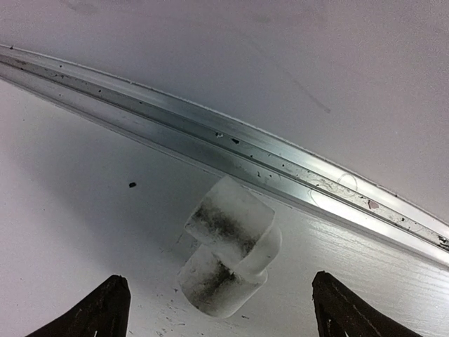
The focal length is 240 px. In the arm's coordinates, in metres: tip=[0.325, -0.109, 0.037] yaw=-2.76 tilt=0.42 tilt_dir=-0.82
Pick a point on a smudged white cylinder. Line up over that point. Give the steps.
Smudged white cylinder: at (231, 242)
Spot straight below the gripper: (226, 282)
Offset right in the picture ≈ 0.002 m
Offset up in the picture ≈ 0.020 m
Picture right, in the arm's axes = (cos(yaw), sin(yaw)) = (cos(-2.76), sin(-2.76)) = (-0.928, -0.372)
Picture up, in the arm's axes = (-sin(yaw), cos(yaw)) = (0.372, -0.928)
Move = offset right * picture right + offset up * picture up = 0.002 * (-0.928, -0.372) + 0.020 * (0.372, -0.928) = (0.006, -0.019) m
Target = tip + move = (0.325, -0.109) + (0.006, -0.019) = (0.331, -0.128) m
Length of the move = sqrt(0.006^2 + (-0.019)^2) = 0.01992 m
Lined up already (within 0.02 m)? 0.01992 < 0.02, so yes
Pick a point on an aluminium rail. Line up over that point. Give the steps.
Aluminium rail: at (280, 168)
Spot straight below the gripper: (226, 282)
Offset right in the picture ≈ 0.025 m
Offset up in the picture ≈ 0.048 m
Picture right, in the arm's axes = (cos(yaw), sin(yaw)) = (cos(-2.76), sin(-2.76)) = (-0.928, -0.372)
Picture up, in the arm's axes = (-sin(yaw), cos(yaw)) = (0.372, -0.928)
Move = offset right * picture right + offset up * picture up = 0.025 * (-0.928, -0.372) + 0.048 * (0.372, -0.928) = (-0.005, -0.054) m
Target = tip + move = (0.325, -0.109) + (-0.005, -0.054) = (0.320, -0.163) m
Length of the move = sqrt((-0.005)^2 + (-0.054)^2) = 0.054 m
Lined up already (within 0.02 m)? 0.054 >= 0.02, so no
